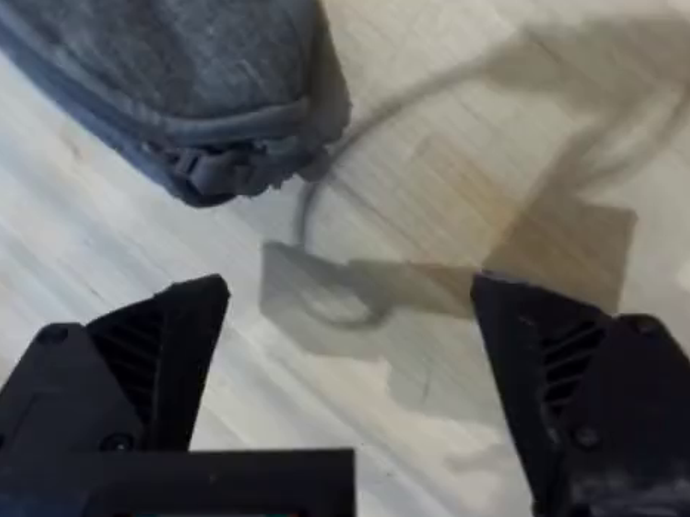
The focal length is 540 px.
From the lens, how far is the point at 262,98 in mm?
167

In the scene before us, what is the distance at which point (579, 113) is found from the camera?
18.4 cm

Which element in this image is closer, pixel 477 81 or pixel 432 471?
pixel 477 81

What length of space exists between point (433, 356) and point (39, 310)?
0.228m

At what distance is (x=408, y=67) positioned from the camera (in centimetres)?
19.8

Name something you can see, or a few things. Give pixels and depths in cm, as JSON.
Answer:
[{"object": "table", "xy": [576, 127], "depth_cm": 18.6}, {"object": "bag", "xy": [155, 76], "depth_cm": 15.5}]

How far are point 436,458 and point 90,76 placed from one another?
21.0cm

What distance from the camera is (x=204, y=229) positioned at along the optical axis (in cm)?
25.2

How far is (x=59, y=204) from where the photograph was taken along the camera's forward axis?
0.912 feet

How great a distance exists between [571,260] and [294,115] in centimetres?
11.4

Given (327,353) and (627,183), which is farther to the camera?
(327,353)

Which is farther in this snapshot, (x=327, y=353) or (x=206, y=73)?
(x=327, y=353)

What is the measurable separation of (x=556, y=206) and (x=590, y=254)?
2.2 centimetres

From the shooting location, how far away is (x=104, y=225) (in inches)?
10.73

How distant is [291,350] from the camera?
0.259m

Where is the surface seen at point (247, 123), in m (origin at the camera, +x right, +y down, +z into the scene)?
(-0.030, -0.042, 0.166)

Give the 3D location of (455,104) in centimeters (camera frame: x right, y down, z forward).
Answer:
(4.0, -5.7, 19.7)

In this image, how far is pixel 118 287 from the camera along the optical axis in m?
0.283
